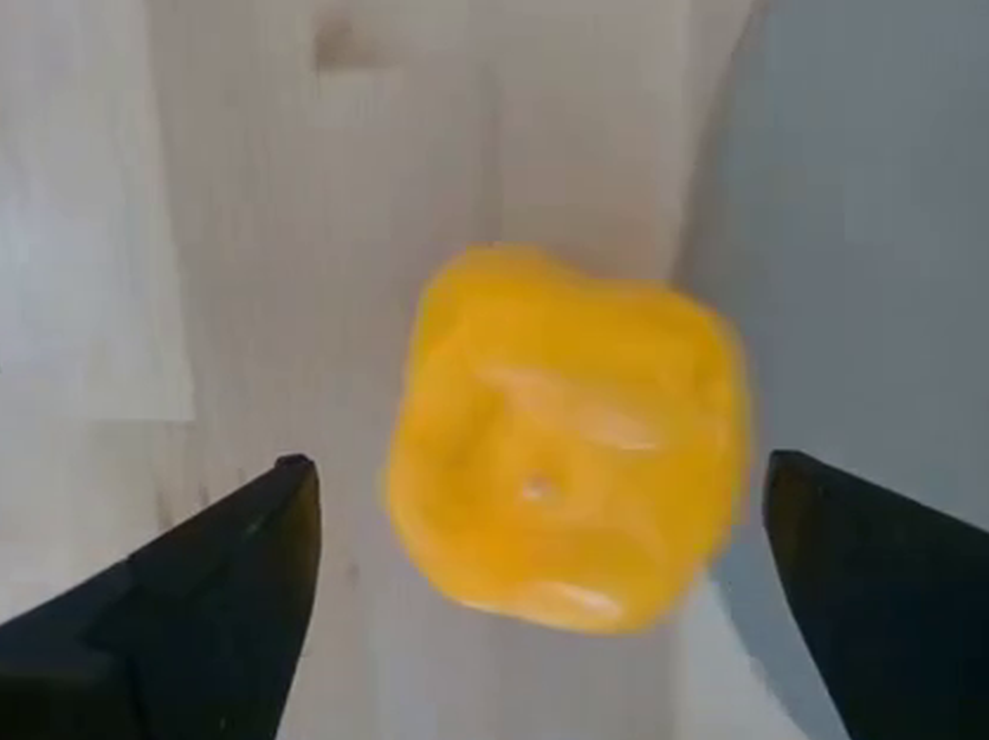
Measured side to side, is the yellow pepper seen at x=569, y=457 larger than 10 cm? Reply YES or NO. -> NO.
